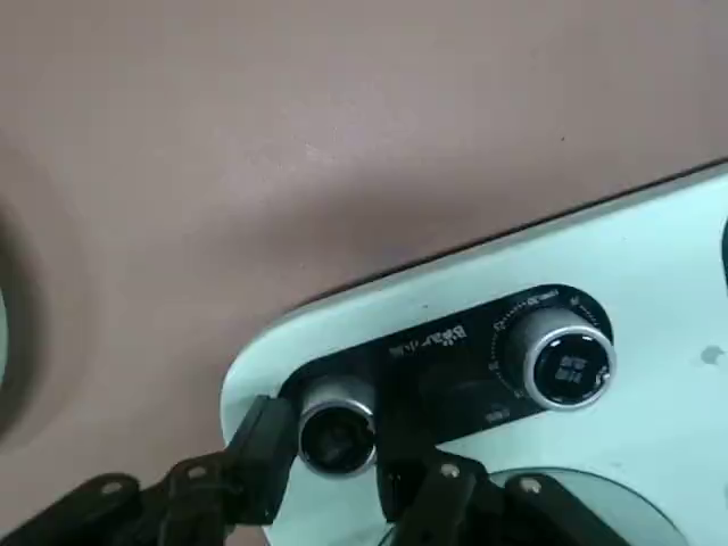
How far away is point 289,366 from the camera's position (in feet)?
0.559

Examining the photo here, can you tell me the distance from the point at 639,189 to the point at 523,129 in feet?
0.215

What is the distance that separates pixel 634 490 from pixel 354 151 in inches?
7.57

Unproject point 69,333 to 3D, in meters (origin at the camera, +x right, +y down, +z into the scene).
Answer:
(-0.154, 0.029, 0.226)

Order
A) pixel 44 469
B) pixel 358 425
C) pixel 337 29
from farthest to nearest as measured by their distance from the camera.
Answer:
pixel 44 469 > pixel 337 29 > pixel 358 425

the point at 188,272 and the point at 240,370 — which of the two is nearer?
the point at 240,370

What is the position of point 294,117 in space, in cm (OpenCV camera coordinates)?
(-3.5, -7.5, 20.6)

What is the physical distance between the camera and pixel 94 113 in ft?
0.673

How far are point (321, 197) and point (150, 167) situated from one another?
83 mm

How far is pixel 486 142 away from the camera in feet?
0.687

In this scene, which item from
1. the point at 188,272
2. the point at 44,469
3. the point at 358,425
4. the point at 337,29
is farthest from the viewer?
the point at 44,469

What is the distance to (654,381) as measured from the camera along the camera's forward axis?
6.77 inches

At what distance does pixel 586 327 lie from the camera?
0.147 metres

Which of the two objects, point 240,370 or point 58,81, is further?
point 58,81

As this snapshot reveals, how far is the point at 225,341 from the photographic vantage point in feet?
0.745

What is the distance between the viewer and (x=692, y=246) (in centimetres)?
16.1

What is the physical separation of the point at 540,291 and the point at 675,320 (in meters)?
0.054

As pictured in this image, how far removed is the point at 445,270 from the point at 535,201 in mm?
81

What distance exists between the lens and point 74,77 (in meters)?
0.202

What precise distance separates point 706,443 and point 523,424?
7.7cm

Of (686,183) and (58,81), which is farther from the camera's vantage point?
(58,81)

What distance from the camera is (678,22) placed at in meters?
0.200

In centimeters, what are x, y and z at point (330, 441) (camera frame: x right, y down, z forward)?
(-1.3, 5.8, 15.6)
